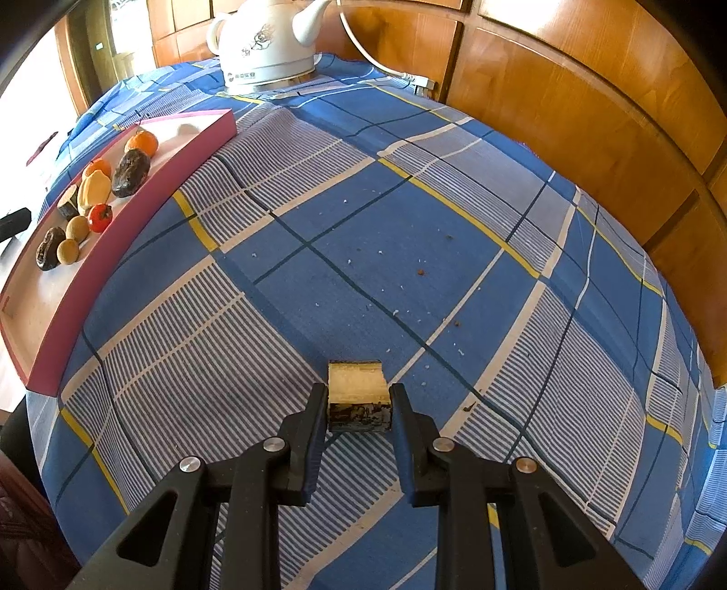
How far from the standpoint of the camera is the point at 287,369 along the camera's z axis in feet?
0.451

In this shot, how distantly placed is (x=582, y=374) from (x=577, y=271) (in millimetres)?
93

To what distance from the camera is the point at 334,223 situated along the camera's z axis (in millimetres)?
182

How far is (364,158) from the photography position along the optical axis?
0.216 meters

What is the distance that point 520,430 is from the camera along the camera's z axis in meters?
0.130

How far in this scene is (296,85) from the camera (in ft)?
0.994

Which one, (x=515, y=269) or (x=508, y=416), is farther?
(x=515, y=269)

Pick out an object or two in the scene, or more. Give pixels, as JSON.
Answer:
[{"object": "kettle", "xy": [266, 41]}]

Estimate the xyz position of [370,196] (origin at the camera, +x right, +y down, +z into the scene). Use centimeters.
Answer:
(1.1, -9.1, 19.7)

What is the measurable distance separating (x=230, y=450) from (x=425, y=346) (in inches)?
4.60

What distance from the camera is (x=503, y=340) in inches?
6.09

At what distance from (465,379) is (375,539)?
0.097 metres

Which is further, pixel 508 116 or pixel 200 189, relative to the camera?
pixel 508 116

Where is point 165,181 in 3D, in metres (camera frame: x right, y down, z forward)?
(-0.153, -0.108, 0.165)

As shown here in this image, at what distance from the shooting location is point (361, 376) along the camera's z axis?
0.120m

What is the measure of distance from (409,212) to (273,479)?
186mm

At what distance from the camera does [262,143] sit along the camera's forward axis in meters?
0.212

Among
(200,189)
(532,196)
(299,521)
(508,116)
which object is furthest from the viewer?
(508,116)
